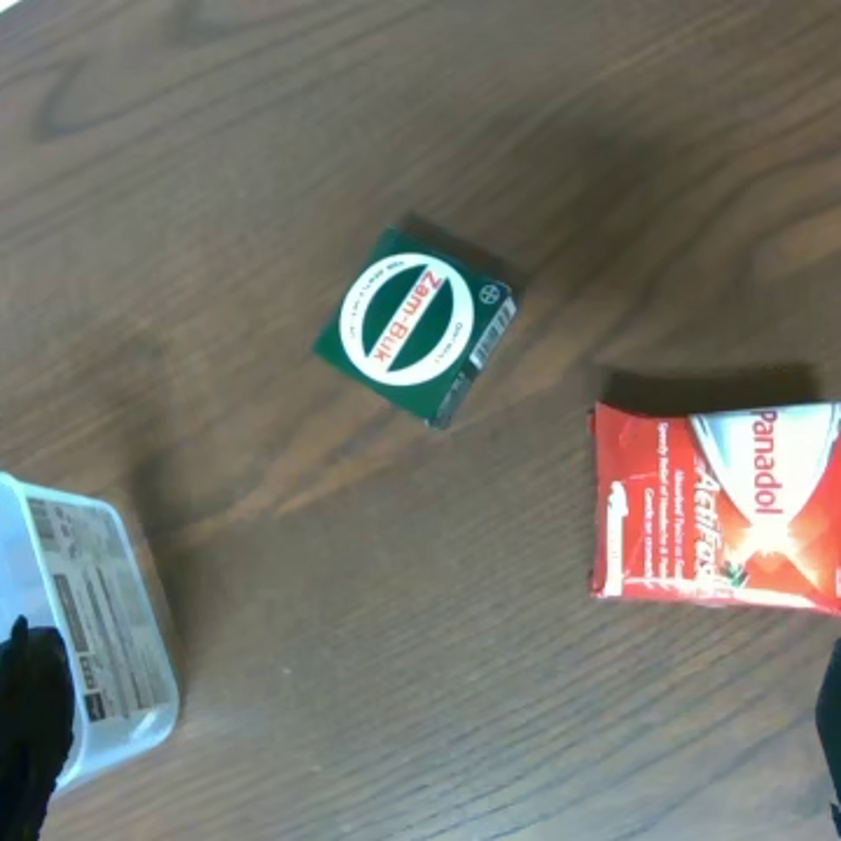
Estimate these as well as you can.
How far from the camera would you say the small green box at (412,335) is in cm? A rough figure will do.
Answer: 30
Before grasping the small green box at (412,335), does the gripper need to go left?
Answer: Yes.
